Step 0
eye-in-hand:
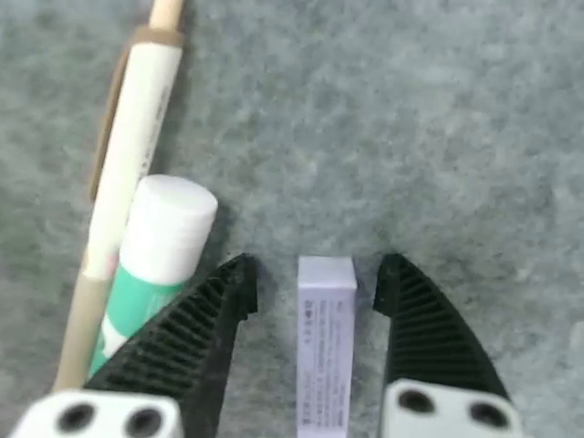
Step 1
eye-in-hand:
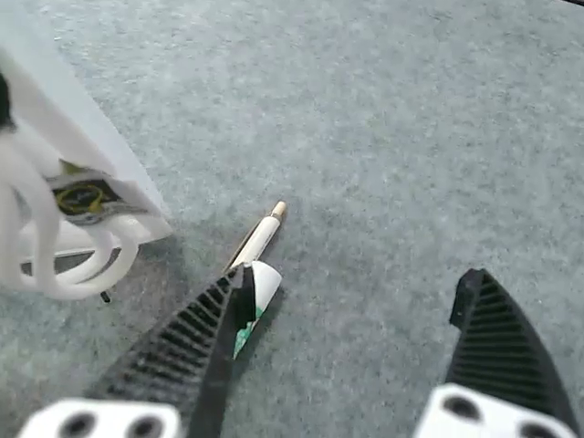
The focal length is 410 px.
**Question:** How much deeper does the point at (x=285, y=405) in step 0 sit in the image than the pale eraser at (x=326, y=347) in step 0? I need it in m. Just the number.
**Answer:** 0.025

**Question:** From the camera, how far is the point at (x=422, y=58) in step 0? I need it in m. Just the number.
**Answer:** 0.097

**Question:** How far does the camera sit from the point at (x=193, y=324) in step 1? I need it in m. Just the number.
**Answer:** 0.103

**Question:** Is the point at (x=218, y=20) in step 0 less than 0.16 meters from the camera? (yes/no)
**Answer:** yes

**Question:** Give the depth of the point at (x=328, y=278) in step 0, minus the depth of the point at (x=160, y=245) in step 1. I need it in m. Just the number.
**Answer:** -0.136

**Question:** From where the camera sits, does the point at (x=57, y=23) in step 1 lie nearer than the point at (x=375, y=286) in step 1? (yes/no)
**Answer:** no

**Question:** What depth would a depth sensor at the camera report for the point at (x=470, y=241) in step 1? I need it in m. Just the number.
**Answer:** 0.245

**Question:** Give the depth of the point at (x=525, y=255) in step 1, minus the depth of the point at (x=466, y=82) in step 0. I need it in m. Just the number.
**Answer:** 0.142

